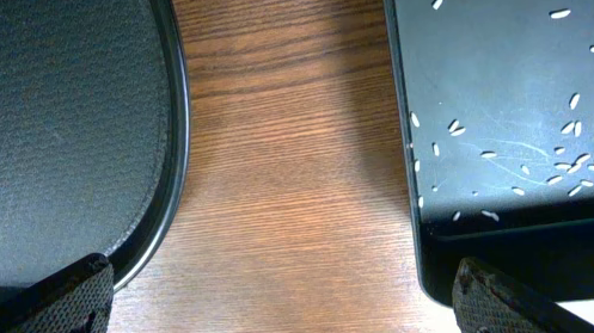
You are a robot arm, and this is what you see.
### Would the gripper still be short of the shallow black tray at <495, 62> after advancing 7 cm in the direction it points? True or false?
True

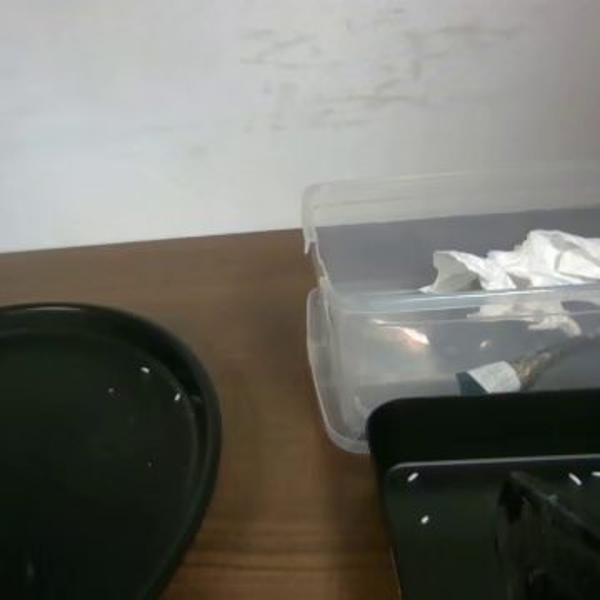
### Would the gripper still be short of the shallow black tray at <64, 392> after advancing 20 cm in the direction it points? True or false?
True

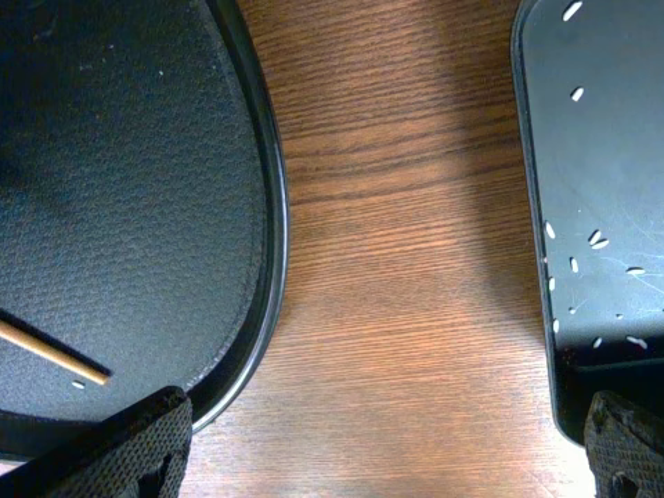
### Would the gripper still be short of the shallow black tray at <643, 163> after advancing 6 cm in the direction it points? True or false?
True

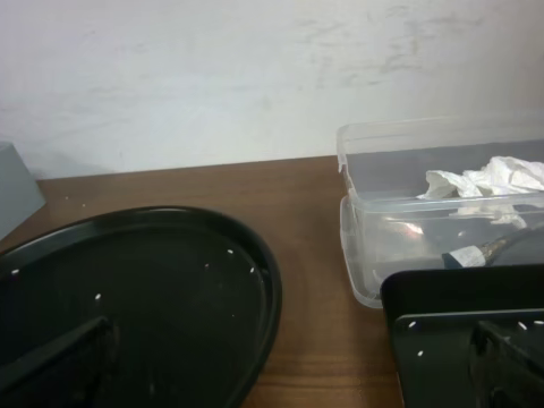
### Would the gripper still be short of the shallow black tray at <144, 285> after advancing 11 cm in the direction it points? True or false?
True

